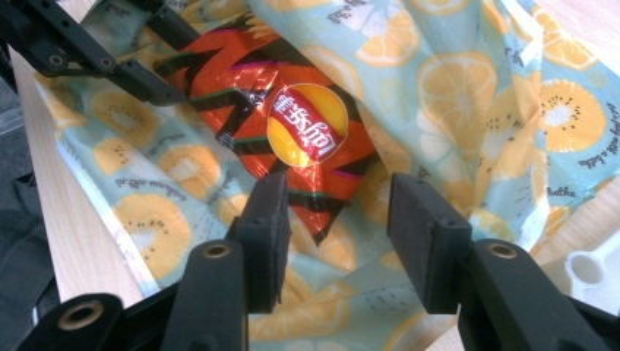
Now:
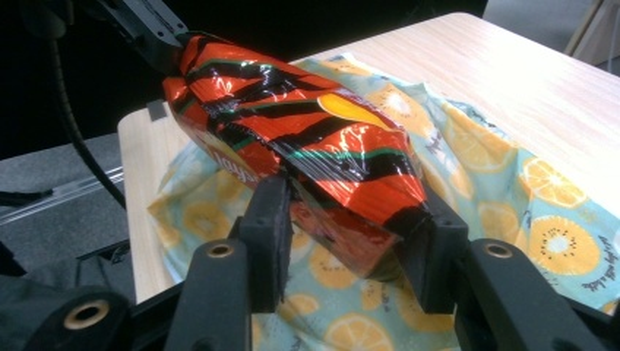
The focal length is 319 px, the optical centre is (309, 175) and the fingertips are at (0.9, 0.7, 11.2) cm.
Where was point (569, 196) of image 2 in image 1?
[580, 55]
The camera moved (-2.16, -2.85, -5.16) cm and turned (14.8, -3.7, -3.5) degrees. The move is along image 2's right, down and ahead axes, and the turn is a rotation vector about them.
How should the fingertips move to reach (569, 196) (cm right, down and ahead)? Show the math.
Same point in image 1: (580, 55)
Lens distortion: small
With the camera's turn undone = (580, 55) rotated by (-14.8, 3.7, 3.5) degrees = (605, 155)
Disparity in y = 155 - 196 = -41 px
Pixels from centre = 155 - 175 = -20 px
Depth = (focal length · move down - pixels from centre · move ahead) / disparity = (319 · (-2.85) - (-20) · (-5.16)) / (-41) = (-909.15 - 103.2) / (-41) = -1012.35 / (-41) = 24.7 cm
Right of the camera ≈ 20.4 cm
Down from the camera ≈ 1.7 cm
Offset = (right, down, depth) - fingertips = (20.4, 1.7, 24.7) - (0.9, 0.7, 11.2) = (19.5, 1.0, 13.5) cm
Would closing now pinch that exact spot? no
